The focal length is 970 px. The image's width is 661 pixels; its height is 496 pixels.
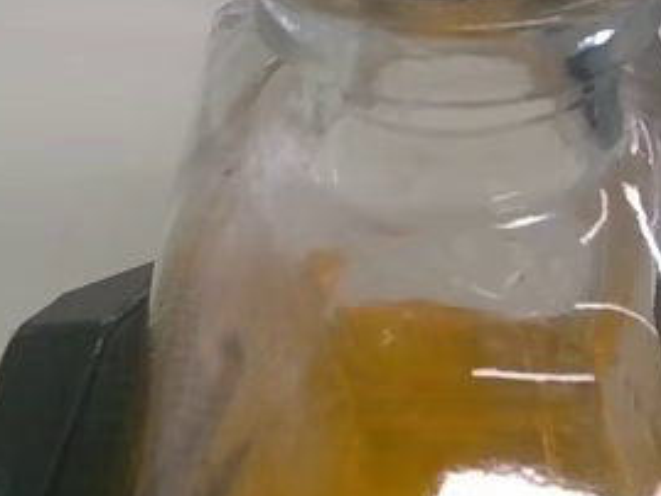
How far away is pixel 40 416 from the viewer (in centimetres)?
6.7

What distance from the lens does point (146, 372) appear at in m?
0.075

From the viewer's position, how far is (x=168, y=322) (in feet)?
0.256

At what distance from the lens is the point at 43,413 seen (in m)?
0.067

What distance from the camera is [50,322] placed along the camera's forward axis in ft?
0.245
